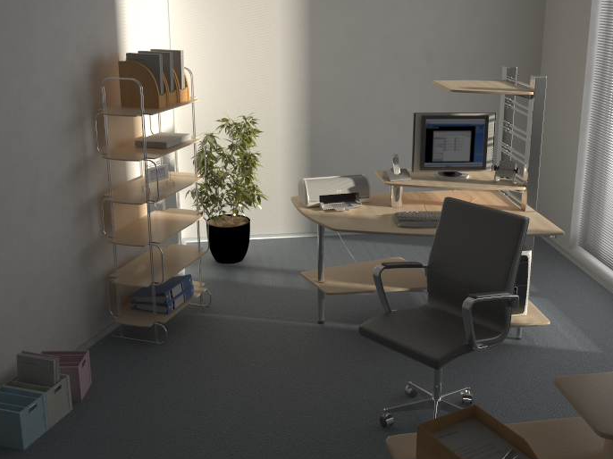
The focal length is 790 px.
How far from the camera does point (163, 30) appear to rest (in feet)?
17.1

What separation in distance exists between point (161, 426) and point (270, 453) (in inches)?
23.4

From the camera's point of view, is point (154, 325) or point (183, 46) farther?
point (183, 46)

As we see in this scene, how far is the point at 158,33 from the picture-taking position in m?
5.16

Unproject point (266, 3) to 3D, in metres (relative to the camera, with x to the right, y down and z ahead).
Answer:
(-0.30, -1.74, 6.04)

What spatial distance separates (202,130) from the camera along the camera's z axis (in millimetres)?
6294

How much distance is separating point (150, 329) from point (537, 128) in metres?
2.66

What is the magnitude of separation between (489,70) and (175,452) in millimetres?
4137

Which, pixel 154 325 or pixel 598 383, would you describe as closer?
pixel 598 383

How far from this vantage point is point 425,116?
15.8 feet

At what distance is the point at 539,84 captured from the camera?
457 cm

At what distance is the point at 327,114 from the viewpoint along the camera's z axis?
6.38 metres

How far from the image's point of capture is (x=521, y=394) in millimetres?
4178

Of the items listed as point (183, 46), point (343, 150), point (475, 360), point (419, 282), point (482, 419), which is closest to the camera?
point (482, 419)

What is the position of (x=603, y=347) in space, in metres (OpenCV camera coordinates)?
(1.78, 0.71, 4.67)

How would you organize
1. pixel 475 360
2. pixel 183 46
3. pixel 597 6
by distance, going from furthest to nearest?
1. pixel 183 46
2. pixel 597 6
3. pixel 475 360

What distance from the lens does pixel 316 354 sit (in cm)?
464

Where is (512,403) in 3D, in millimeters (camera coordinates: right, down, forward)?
(1070, 903, 4095)

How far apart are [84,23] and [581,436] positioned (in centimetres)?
336

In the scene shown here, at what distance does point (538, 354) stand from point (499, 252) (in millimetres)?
1165

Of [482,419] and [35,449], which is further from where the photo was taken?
[35,449]

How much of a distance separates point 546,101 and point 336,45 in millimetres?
1802

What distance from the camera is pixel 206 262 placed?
610 centimetres
